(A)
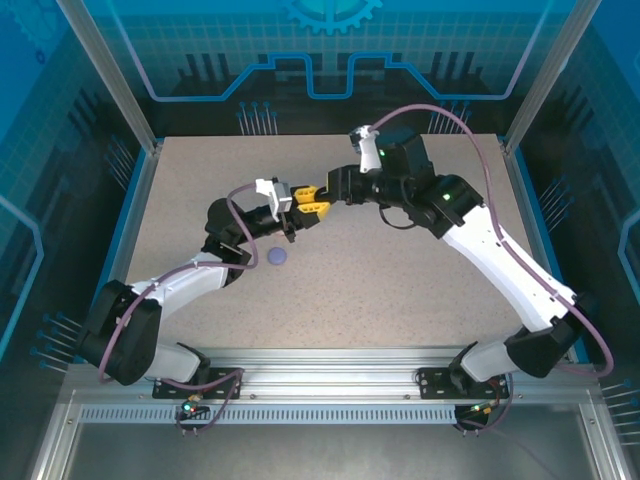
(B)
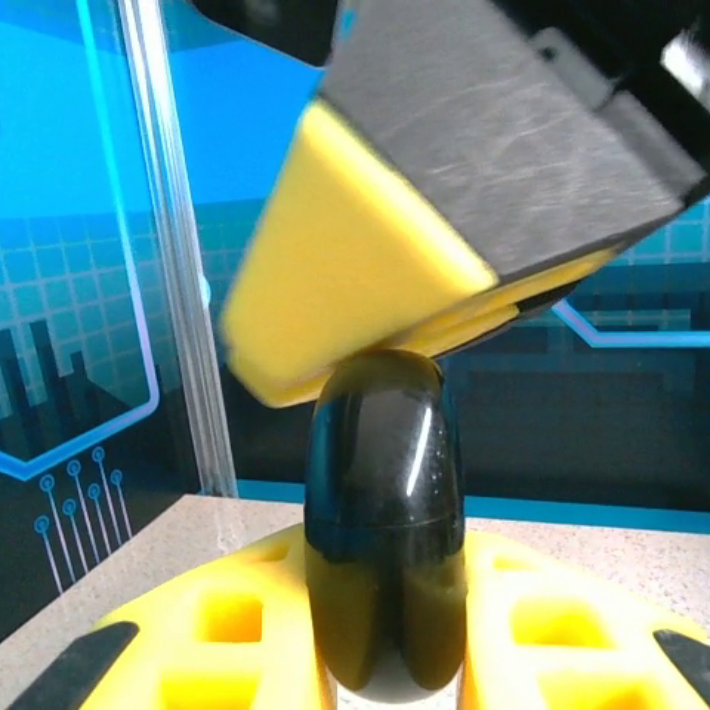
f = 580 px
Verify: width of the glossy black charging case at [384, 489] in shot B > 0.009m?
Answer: yep
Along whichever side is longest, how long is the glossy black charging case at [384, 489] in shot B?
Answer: roughly 0.037m
